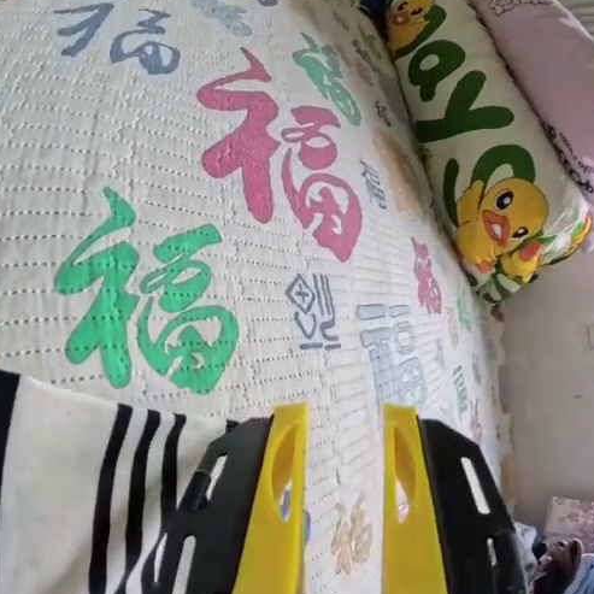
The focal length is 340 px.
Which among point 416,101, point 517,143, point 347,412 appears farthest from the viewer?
point 416,101

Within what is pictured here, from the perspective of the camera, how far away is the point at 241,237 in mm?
213

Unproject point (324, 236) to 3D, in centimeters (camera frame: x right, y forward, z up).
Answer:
(2.2, 28.3, 5.0)

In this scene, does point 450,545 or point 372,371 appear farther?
point 372,371

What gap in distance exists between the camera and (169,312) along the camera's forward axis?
0.532ft

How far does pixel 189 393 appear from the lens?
15.7cm

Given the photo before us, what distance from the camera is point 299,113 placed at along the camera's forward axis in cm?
31.1

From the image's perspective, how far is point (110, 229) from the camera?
15.1cm

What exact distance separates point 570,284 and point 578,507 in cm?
65.1

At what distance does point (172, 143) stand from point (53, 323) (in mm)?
124

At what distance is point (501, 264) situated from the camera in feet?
2.024

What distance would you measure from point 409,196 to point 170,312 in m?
0.425

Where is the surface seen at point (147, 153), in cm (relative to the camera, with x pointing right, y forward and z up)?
(-8.3, 17.8, 8.3)

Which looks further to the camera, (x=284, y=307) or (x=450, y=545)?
(x=284, y=307)

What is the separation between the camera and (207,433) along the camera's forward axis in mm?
157

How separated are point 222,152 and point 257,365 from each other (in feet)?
0.463

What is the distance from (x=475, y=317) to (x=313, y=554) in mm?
649

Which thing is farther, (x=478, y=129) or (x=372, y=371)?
(x=478, y=129)

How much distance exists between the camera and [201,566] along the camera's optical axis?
0.183 feet

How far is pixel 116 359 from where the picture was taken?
136 millimetres

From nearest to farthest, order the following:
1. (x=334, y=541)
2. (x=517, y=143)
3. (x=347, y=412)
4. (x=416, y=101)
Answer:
(x=334, y=541), (x=347, y=412), (x=517, y=143), (x=416, y=101)

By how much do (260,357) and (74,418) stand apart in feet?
0.353

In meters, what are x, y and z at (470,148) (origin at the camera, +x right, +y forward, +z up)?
(0.279, 0.522, 0.272)
